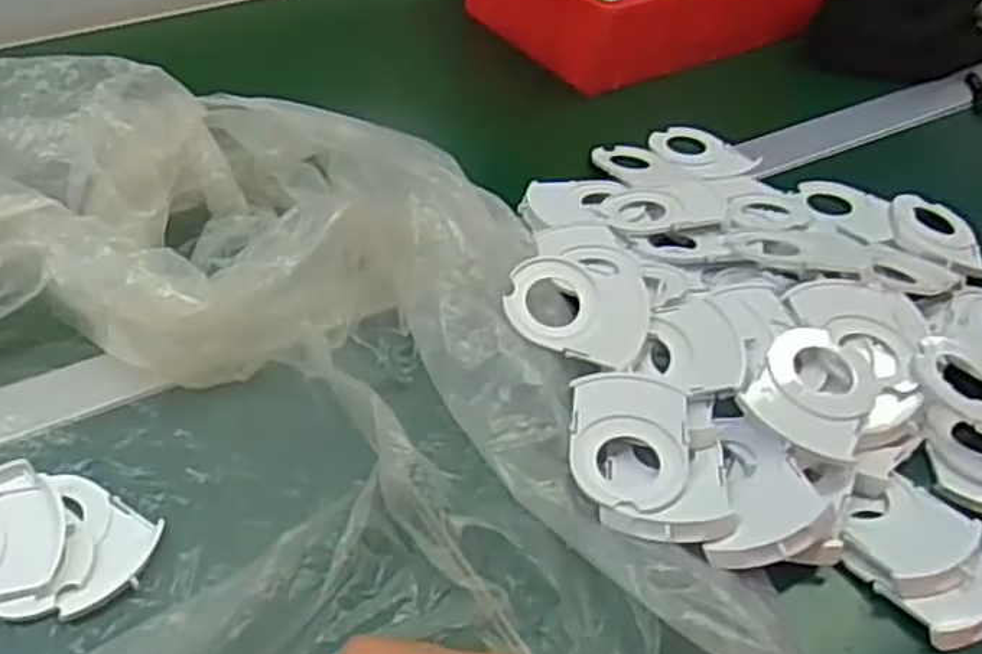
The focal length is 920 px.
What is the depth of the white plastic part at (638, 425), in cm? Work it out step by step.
Edges: (632, 373), (633, 508)
Actual size ≈ 6.6 cm
Size in pixels = √((633 - 632)² + (508 - 373)²) = 135 px
Depth = focal length · actual size / size in pixels = 920 · 6.6 / 135 = 45.0 cm
